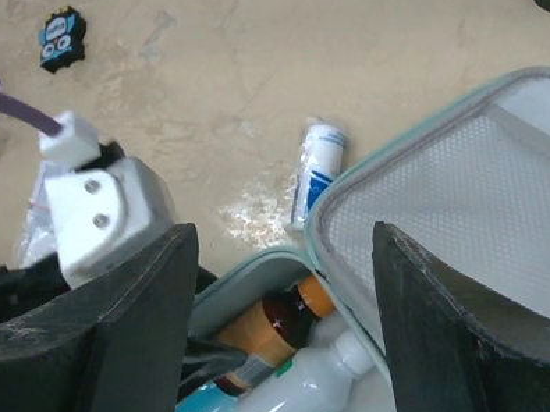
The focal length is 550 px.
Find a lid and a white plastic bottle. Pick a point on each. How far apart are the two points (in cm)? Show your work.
Lid: at (351, 352), depth ≈ 34.2 cm
White plastic bottle: at (308, 390), depth ≈ 33.9 cm
Offset in the image plane ≈ 3.5 cm
Depth offset = 34.2 - 33.9 = 0.3 cm
Total distance = √(offset in the image plane² + depth offset²) = √(3.5² + 0.3²) = 3.5 cm
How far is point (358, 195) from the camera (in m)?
0.333
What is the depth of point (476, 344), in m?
0.069
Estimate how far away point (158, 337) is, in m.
0.105
